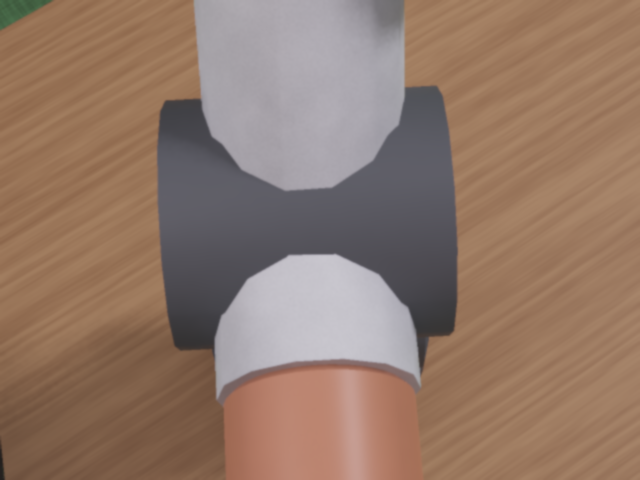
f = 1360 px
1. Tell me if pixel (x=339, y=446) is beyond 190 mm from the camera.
yes
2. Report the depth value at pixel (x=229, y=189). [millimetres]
470
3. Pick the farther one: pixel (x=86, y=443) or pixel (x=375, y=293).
pixel (x=86, y=443)
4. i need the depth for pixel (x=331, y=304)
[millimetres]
463
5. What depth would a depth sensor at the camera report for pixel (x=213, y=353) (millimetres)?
767
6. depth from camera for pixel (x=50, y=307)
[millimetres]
812
